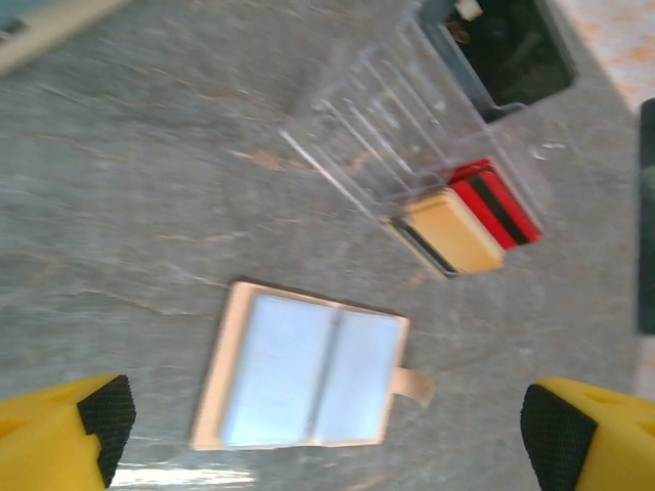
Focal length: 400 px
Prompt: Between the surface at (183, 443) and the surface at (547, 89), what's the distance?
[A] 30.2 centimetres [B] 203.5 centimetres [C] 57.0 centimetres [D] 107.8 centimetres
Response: [A] 30.2 centimetres

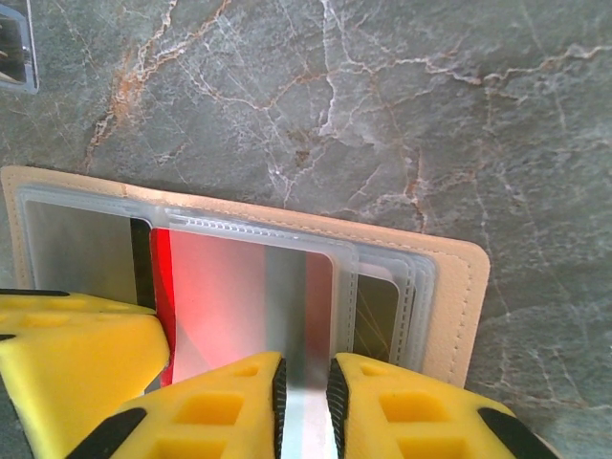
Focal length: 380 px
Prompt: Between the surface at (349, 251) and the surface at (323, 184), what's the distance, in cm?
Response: 1.7 centimetres.

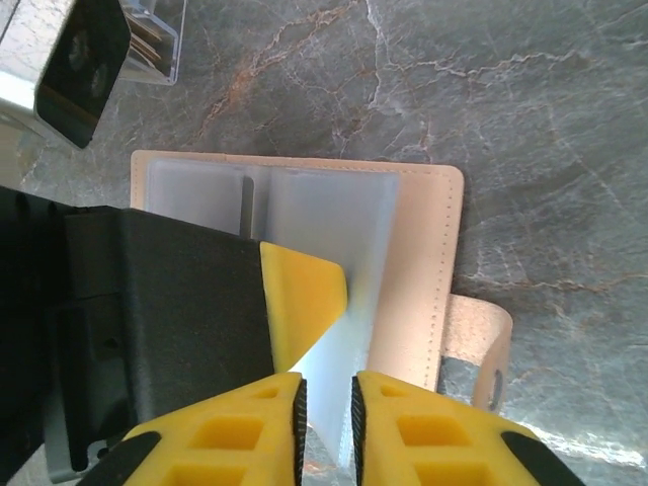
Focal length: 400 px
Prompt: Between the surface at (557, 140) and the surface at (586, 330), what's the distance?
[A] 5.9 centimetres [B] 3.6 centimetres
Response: [A] 5.9 centimetres

